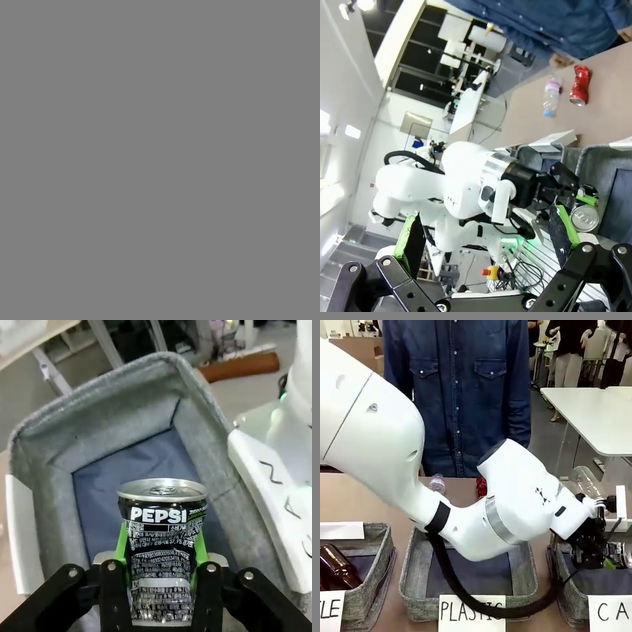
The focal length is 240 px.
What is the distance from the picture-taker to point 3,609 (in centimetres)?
27.2

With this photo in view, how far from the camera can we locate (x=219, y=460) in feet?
0.840

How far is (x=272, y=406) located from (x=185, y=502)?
1.362 feet

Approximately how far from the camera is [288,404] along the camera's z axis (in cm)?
29.8

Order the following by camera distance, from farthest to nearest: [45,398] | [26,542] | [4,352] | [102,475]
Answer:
1. [45,398]
2. [4,352]
3. [102,475]
4. [26,542]

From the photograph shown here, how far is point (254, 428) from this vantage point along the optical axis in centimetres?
43.7

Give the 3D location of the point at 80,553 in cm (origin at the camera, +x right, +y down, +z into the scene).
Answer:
(-9.0, 9.2, 27.3)

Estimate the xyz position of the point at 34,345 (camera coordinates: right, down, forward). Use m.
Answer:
(-0.594, -0.656, 0.982)

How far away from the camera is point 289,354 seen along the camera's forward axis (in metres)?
1.333

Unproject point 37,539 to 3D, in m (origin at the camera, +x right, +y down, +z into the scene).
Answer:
(-0.126, 0.067, 0.233)

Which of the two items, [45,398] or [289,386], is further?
[45,398]

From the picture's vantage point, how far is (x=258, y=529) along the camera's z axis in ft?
0.717

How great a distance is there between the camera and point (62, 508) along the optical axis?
0.294 metres

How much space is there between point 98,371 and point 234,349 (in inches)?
38.22

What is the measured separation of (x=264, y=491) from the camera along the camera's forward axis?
0.547 feet

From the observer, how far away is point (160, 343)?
46.60 inches

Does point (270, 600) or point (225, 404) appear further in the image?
point (225, 404)

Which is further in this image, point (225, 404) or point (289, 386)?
point (225, 404)

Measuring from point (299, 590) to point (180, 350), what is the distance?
151.6 centimetres

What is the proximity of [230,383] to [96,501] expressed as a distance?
1282 millimetres

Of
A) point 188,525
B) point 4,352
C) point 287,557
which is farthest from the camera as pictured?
point 4,352

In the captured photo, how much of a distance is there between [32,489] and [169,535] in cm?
20.8

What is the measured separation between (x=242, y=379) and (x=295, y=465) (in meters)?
1.146
